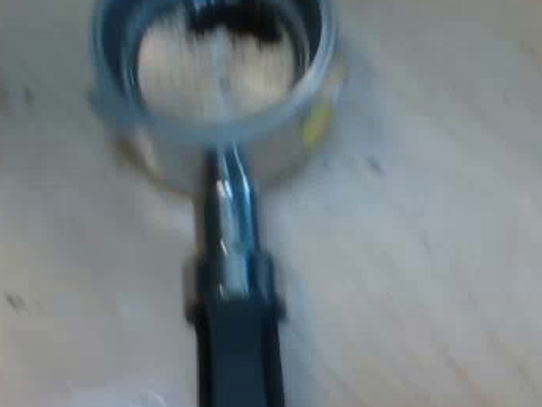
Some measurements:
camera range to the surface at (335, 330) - 26 cm
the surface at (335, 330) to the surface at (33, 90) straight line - 11 cm
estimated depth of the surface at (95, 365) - 25 cm
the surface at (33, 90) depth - 27 cm
